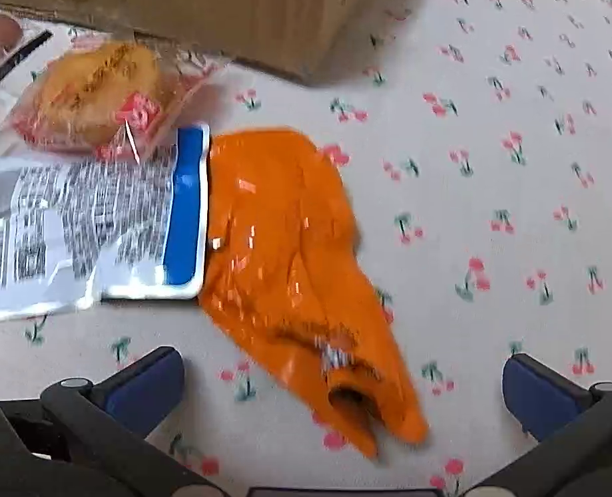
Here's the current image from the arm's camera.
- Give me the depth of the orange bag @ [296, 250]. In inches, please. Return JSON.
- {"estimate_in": 6.2}
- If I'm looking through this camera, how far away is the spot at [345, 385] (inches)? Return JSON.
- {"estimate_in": 5.3}
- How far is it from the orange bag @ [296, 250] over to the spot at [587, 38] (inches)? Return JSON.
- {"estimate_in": 10.4}
